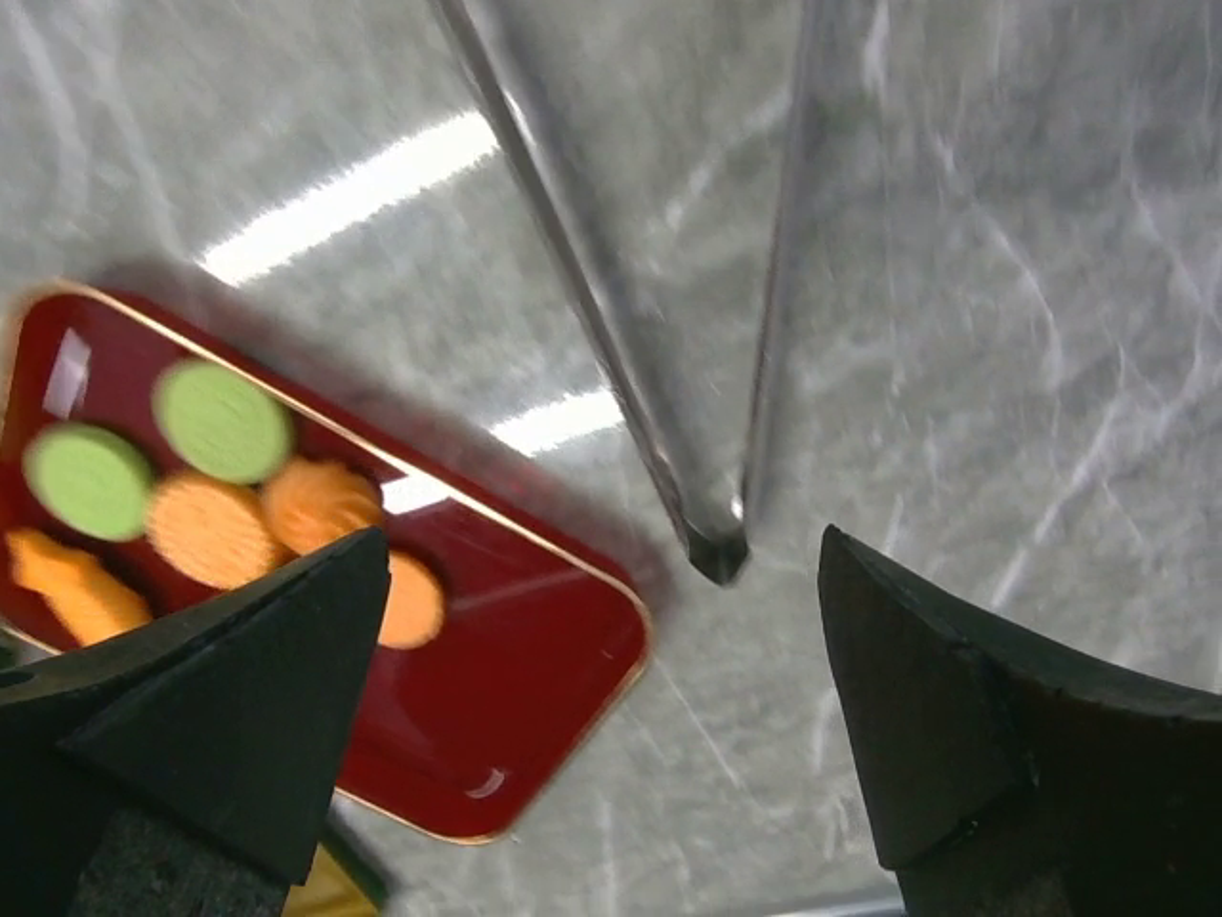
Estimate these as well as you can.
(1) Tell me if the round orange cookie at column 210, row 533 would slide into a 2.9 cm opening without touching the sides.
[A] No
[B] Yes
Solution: A
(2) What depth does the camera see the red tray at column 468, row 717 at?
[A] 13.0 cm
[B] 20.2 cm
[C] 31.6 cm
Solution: C
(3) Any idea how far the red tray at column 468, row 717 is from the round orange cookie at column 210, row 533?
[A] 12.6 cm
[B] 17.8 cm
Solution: A
